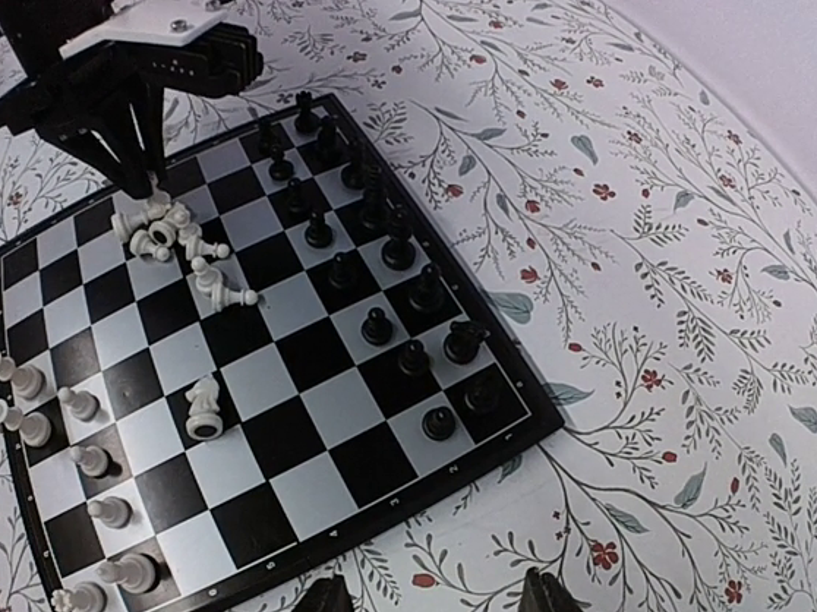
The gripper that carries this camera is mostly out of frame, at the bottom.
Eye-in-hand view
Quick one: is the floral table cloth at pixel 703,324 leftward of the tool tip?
no
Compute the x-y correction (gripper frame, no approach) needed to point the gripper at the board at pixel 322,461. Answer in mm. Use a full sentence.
To line the gripper up with the board at pixel 322,461 in its own frame, it should move 49 mm left and 59 mm down.
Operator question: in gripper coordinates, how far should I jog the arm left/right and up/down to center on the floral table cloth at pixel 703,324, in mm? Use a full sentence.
The sideways and vertical offset from the gripper's axis to the floral table cloth at pixel 703,324 is 181 mm right and 27 mm down.
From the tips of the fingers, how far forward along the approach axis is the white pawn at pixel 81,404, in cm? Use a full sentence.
Ignoring sideways offset, the white pawn at pixel 81,404 is ahead of the fingertips along the approach axis by 11.8 cm.
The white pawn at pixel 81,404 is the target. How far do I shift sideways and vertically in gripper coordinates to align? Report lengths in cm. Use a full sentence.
Aligning the claw with the white pawn at pixel 81,404 in the gripper frame takes 17.9 cm left and 3.3 cm down.
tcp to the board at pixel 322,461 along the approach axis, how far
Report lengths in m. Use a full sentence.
In the gripper's forward direction, the gap from the tips to the board at pixel 322,461 measures 0.117 m.
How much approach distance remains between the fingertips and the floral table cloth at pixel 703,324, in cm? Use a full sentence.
The approach-axis offset between the TCP and the floral table cloth at pixel 703,324 is 20.7 cm.
